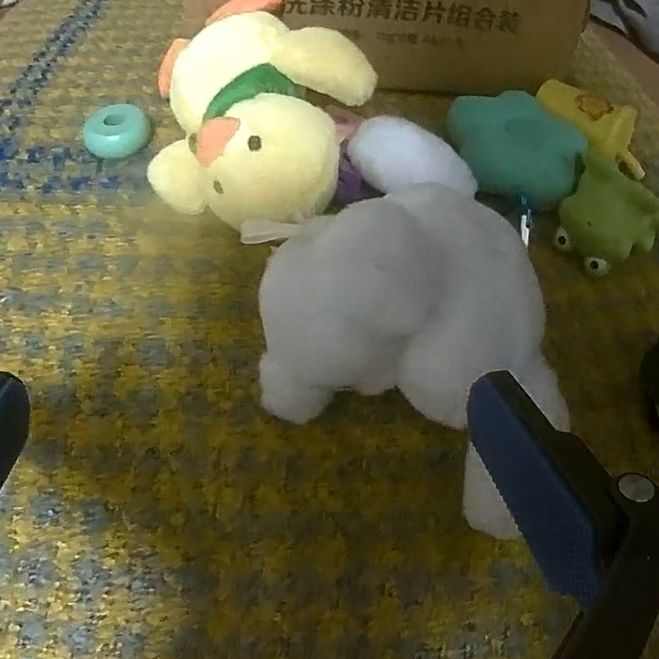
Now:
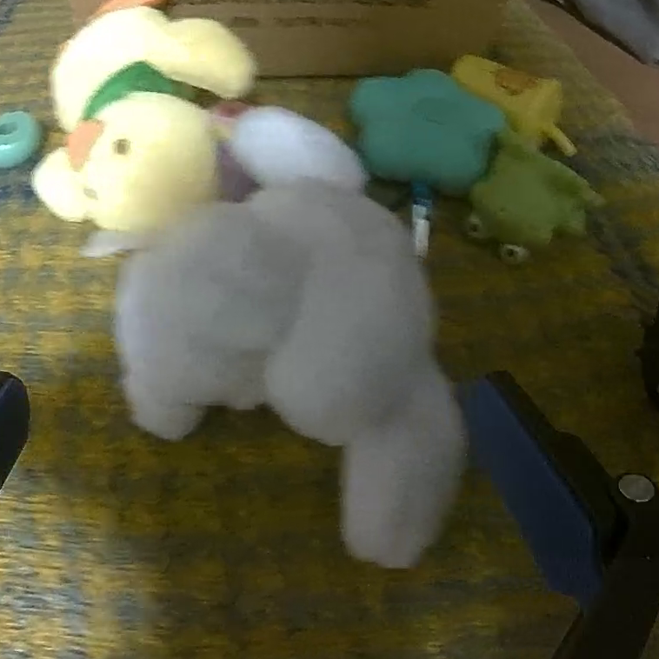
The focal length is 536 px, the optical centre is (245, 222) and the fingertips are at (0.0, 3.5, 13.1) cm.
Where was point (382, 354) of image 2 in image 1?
[505, 348]
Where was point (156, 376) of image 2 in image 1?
[303, 361]
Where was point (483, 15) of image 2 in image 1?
[566, 43]
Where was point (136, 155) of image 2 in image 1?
[268, 152]
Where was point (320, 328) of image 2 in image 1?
[459, 319]
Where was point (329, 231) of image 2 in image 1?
[463, 232]
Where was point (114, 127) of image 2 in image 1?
[247, 124]
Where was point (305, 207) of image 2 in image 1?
[440, 208]
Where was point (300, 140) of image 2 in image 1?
[419, 148]
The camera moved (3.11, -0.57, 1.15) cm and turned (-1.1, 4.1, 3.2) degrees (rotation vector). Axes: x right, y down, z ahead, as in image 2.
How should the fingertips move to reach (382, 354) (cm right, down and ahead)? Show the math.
In image 1: (505, 348)
Lens distortion: too large to triangulate
Depth by eye ≈ 12.7 cm
Right of the camera ≈ 3.4 cm
Down from the camera ≈ 3.3 cm
From the fingertips = (right, down, depth) - fingertips = (3.4, 3.3, 12.7) - (0.0, 3.5, 13.1) = (3.4, -0.2, -0.4) cm
Would the fingertips close on that exact spot? maybe
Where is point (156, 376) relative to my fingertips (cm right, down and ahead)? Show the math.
In image 1: (303, 361)
Lens distortion: small
Without the rotation = (303, 361) rotated by (1.1, -4.1, -3.2) degrees = (272, 347)
Disparity in x = 272 - 156 = 116 px
Pixels from centre = 272 - 245 = 27 px
Depth = (focal length × move right - pixels from centre × move ahead) / disparity = (536 × 3.11 - 27 × 1.15) / 116 = (1666.96 - 31.05) / 116 = 1635.91 / 116 = 14.1 cm
Right of the camera ≈ -2.4 cm
Down from the camera ≈ 4.2 cm
From the fingertips = (right, down, depth) - fingertips = (-2.4, 4.2, 14.1) - (0.0, 3.5, 13.1) = (-2.4, 0.7, 1.0) cm
Would the fingertips close on that exact spot? maybe
